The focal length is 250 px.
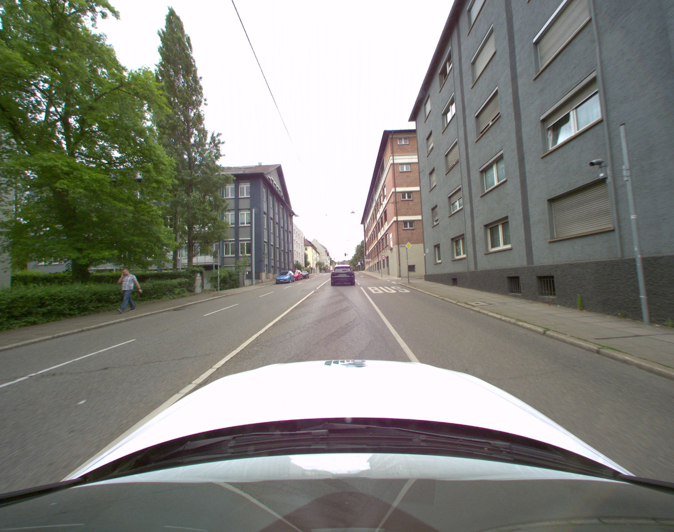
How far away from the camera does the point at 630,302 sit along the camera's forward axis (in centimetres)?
563

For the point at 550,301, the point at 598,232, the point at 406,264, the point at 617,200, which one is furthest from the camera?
the point at 406,264

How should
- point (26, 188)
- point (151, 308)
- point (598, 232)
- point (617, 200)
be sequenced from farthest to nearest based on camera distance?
1. point (151, 308)
2. point (26, 188)
3. point (598, 232)
4. point (617, 200)

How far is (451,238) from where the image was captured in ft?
49.7

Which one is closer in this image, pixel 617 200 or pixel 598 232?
pixel 617 200

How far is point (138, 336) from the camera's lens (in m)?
6.56

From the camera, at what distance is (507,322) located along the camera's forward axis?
6460mm

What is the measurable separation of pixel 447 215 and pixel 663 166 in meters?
10.5

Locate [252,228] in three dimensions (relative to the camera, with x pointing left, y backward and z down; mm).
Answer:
(11269, -31893, -4468)

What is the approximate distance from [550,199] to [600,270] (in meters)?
2.67

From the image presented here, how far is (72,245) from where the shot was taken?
10609 mm

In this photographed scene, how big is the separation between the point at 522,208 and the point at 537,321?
477 cm

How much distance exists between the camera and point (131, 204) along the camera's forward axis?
514 inches

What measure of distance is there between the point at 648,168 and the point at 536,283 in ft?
13.4

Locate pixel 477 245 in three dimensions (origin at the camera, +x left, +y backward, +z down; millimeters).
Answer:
(-6537, -12119, -912)

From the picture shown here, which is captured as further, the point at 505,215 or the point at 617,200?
the point at 505,215

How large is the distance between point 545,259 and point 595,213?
1.88 m

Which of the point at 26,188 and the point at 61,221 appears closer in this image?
the point at 26,188

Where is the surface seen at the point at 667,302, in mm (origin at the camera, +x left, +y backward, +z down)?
(-6412, -4959, 737)

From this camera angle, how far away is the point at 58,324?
8746mm

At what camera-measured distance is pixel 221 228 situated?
796 inches

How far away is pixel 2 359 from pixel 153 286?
887 cm

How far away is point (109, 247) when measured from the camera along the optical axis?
11902 mm
